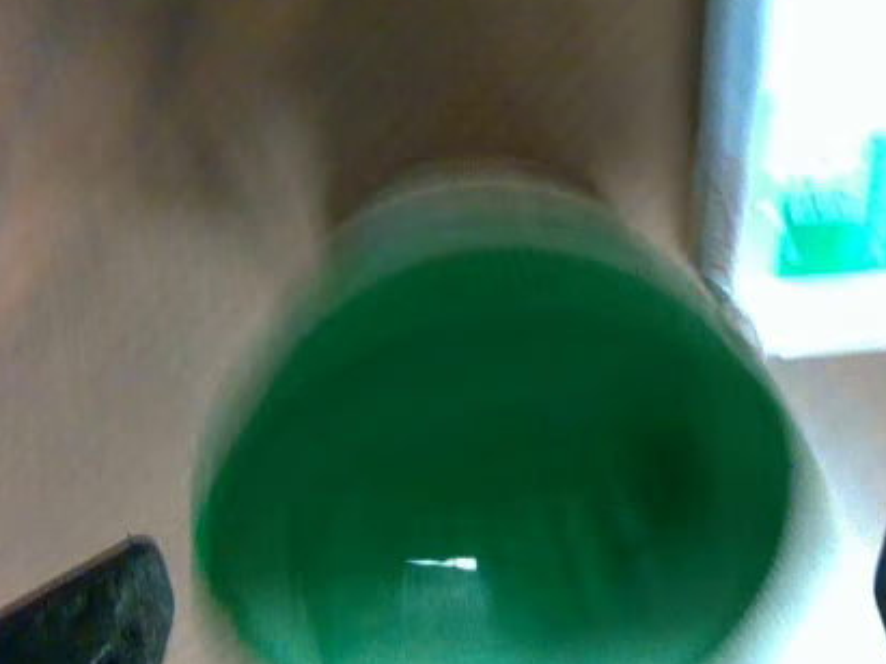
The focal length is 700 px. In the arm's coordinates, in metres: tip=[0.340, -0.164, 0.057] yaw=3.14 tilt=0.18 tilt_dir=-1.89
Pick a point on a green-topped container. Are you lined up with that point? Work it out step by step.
Green-topped container: at (496, 468)
Going straight down, the gripper lands at: (507, 592)
Error right in the image ≈ -0.002 m
Error up in the image ≈ 0.025 m
Image right, in the arm's axes = (cos(yaw), sin(yaw)) = (cos(3.14), sin(3.14)) = (-1.000, 0.002)
Image up, in the arm's axes = (-sin(yaw), cos(yaw)) = (-0.002, -1.000)
Move = error right · image right + error up · image up = -0.002 · (-1.000, 0.002) + 0.025 · (-0.002, -1.000) = (0.002, -0.025) m
New position = tip + move = (0.340, -0.164) + (0.002, -0.025) = (0.342, -0.189) m
Length of the move = √(0.002² + (-0.025)²) = 0.025 m
Lined up (within 0.02 m)? 0.025 ≥ 0.02, so no
